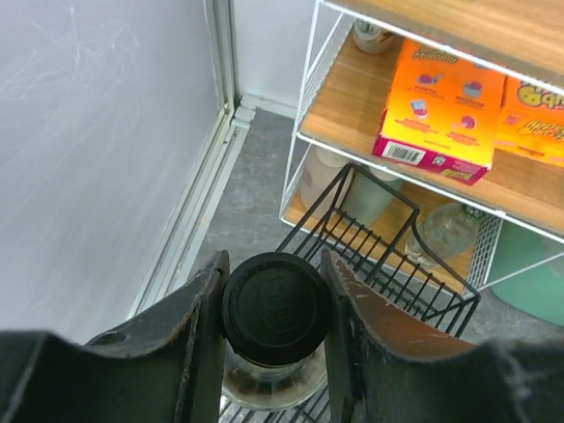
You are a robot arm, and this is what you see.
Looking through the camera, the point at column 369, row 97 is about 43.9 cm away.
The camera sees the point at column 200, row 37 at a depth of 57.7 cm.
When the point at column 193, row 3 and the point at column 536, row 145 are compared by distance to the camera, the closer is the point at column 536, row 145.
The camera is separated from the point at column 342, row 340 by 9.4 cm.
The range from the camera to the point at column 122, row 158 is 46.6 cm.
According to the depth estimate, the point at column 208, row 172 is 69.6 cm from the camera.
